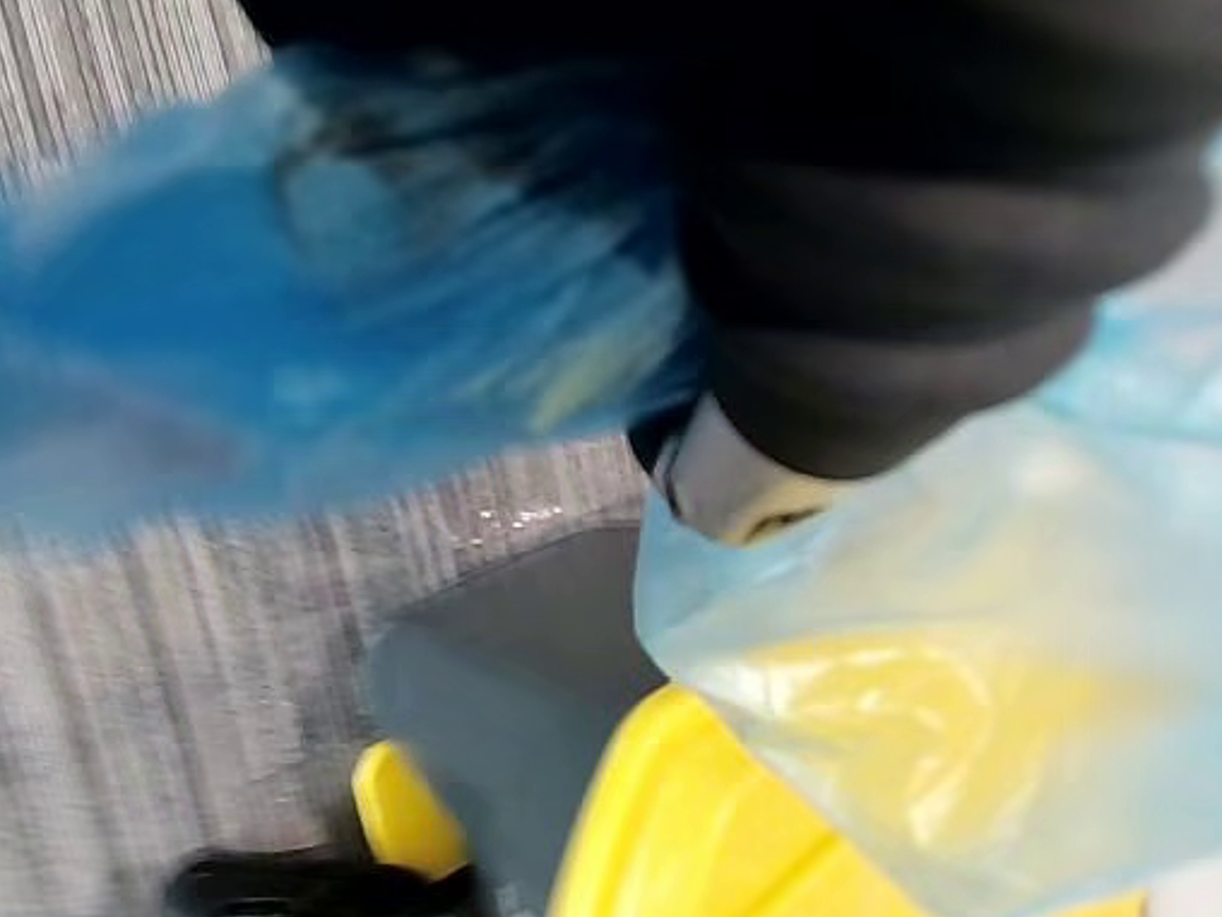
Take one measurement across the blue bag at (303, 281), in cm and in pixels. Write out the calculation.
Real span ≈ 5.2 cm
Endpoints: (258, 70), (351, 503)
Span in the image = √((351 − 258)² + (503 − 70)²) = 443 px
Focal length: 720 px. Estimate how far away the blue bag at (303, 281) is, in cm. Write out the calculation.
Distance from the camera = focal length × real span / span in the image = 720 × 5.2 / 443 = 8.5 cm
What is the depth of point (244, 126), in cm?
6.9
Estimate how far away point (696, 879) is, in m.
0.199
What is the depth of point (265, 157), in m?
0.069
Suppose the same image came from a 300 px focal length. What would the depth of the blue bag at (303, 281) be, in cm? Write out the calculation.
Distance from the camera = focal length × real span / span in the image = 300 × 5.2 / 443 = 3.5 cm
